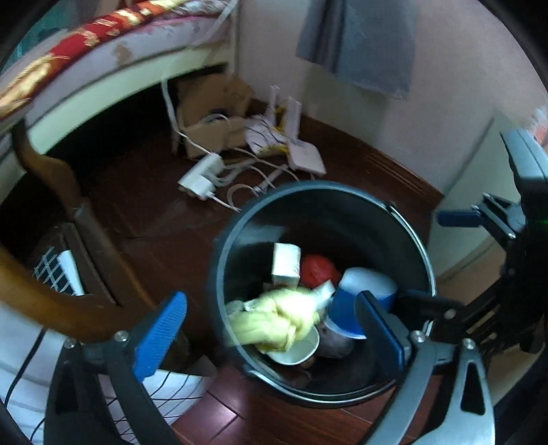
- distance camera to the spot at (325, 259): 13 inches.
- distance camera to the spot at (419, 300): 5 inches.
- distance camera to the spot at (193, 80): 24 inches.
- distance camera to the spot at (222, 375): 13 inches.
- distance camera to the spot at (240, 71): 27 inches.
